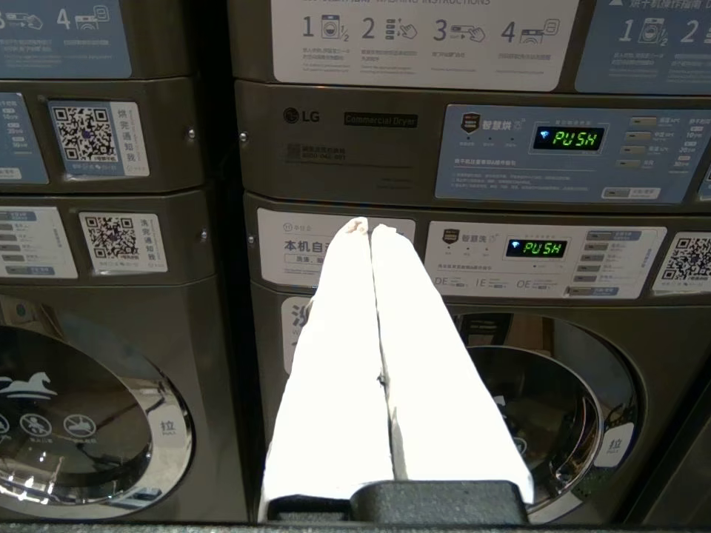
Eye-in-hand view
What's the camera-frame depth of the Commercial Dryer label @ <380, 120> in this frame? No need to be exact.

About 52 cm

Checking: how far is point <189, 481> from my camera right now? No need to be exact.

About 88 cm

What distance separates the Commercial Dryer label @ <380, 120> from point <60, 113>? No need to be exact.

About 35 cm

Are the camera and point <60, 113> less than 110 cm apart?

Yes

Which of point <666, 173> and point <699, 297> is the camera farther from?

Point <699, 297>

